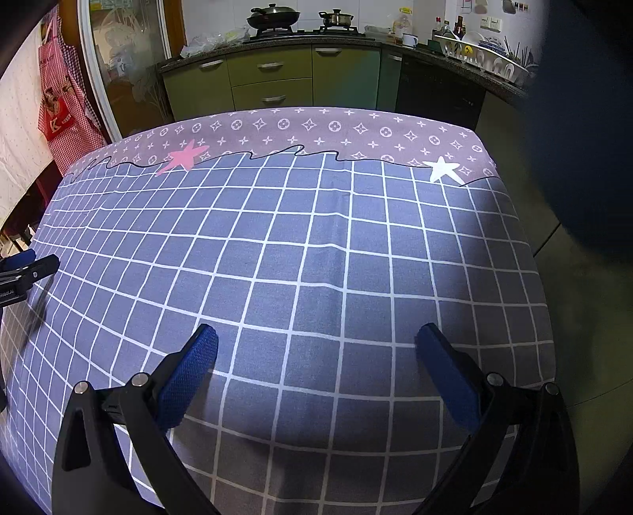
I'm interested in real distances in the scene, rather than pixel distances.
Question: How far is point (363, 325) located from point (512, 309)?
Answer: around 103 millimeters

Question: Length of the straight line joining point (403, 112) and point (295, 65)?
Answer: around 642 millimeters

Question: So how far away from us is point (383, 199) in this picture?
Answer: around 170 millimeters

Question: How far off is point (223, 364) from whoever took this picture?
Answer: around 106 millimeters

Question: what is distance between point (376, 311) and point (223, 364)
Answer: around 82 millimeters

Question: Estimate the camera's range to point (363, 325).
Answer: around 117 millimeters

